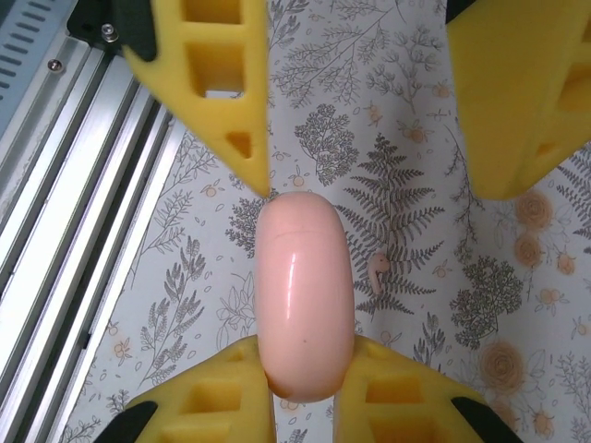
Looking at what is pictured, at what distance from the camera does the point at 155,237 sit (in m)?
0.274

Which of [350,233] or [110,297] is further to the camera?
[350,233]

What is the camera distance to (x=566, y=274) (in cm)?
32.6

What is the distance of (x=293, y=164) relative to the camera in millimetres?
305

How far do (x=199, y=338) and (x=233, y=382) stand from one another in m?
0.208

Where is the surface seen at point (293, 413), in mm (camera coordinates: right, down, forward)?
(-4, 139, 260)

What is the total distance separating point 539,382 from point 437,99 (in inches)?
10.48

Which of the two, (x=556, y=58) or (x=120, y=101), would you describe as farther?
(x=120, y=101)

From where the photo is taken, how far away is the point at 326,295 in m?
0.067

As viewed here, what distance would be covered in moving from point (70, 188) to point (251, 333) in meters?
0.177

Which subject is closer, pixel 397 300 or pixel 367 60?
pixel 397 300

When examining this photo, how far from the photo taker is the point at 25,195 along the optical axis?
266 mm

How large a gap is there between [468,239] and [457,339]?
86mm

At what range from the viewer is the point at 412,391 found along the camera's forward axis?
0.219 ft

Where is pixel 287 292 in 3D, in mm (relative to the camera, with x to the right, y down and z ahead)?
(-2, 13, 66)

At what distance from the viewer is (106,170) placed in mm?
281

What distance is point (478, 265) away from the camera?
31.4 centimetres

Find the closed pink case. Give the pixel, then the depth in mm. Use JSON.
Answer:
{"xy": [305, 287], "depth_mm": 66}
